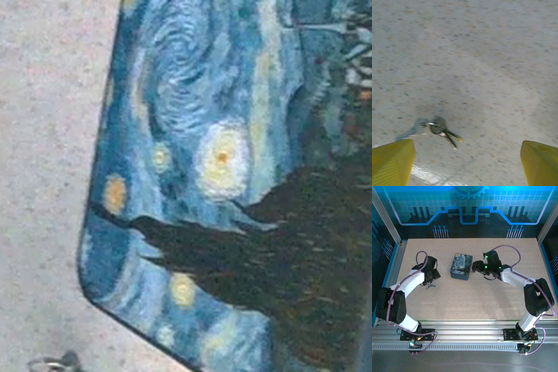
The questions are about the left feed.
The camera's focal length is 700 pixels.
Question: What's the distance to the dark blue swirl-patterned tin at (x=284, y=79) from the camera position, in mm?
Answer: 178 mm or so.

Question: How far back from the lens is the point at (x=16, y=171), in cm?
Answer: Close to 48.0 cm.

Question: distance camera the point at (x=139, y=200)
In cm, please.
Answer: It's about 22.6 cm away.

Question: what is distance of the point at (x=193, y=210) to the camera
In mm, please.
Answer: I'd estimate 204 mm.

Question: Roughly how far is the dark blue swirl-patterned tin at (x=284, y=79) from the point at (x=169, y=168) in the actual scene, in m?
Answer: I get 0.052 m.

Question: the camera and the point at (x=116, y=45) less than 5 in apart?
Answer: no

